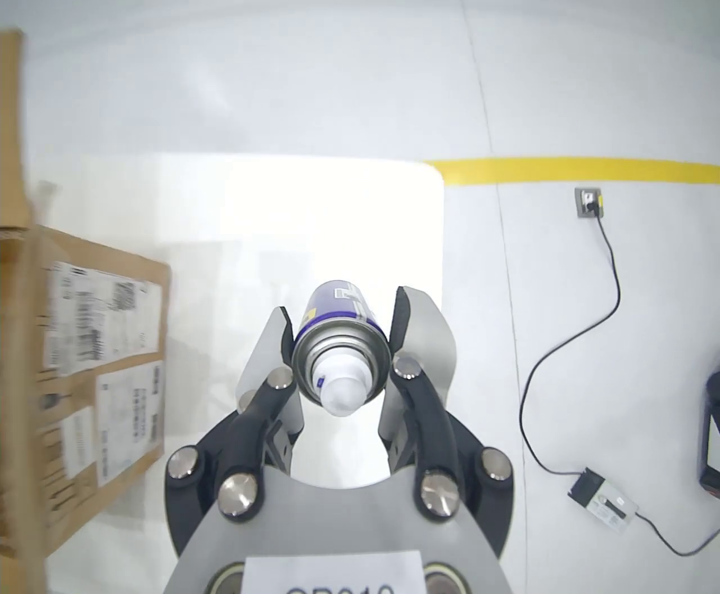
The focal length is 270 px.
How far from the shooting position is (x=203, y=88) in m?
0.894

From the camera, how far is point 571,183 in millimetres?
896

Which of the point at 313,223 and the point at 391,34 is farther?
the point at 391,34

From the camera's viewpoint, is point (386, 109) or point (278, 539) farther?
point (386, 109)

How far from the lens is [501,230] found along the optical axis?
0.857m

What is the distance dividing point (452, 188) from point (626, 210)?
0.660m

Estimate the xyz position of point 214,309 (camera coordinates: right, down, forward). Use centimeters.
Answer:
(-16.5, 1.9, 31.7)

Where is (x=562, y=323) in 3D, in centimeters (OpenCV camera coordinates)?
(66.1, 9.5, 85.5)

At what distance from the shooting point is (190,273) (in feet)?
1.035

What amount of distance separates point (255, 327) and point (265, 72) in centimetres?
102.6

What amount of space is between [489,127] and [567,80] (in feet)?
1.457

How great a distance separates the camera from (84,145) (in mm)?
855

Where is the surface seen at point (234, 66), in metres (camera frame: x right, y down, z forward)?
(-0.427, -0.799, 0.911)

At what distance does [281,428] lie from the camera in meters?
0.081

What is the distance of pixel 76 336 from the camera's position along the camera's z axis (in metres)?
0.193

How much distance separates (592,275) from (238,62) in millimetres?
1420

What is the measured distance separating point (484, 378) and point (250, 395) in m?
0.883

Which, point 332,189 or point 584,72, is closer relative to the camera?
point 332,189

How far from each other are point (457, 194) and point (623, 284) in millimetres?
658

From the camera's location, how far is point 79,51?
34.64 inches

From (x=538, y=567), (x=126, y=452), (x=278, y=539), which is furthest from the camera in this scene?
(x=538, y=567)

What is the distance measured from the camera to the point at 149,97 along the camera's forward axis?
882mm

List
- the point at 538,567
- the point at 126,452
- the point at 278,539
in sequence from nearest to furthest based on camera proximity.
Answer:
the point at 278,539 < the point at 126,452 < the point at 538,567
